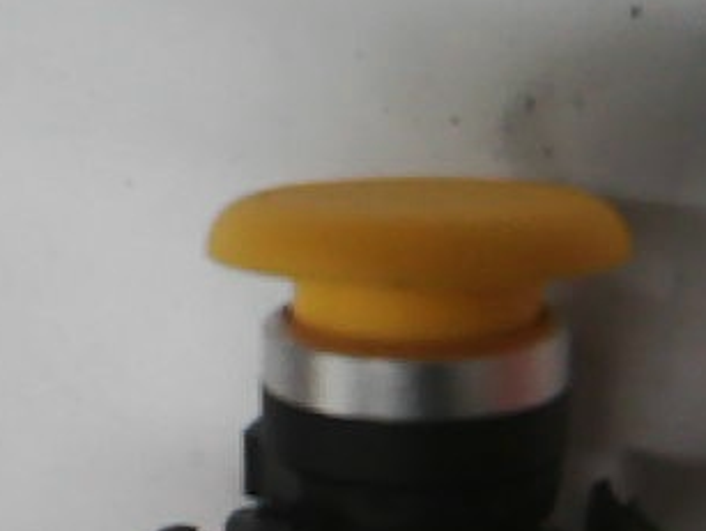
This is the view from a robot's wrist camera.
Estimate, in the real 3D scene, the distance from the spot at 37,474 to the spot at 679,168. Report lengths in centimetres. Approximately 9 cm
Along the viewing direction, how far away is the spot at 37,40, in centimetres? Approximately 14 cm
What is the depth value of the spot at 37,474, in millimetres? Approximately 143 mm
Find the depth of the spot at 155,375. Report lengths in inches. Approximately 5 in
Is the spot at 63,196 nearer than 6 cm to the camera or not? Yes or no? No
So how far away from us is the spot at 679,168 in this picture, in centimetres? Approximately 13 cm
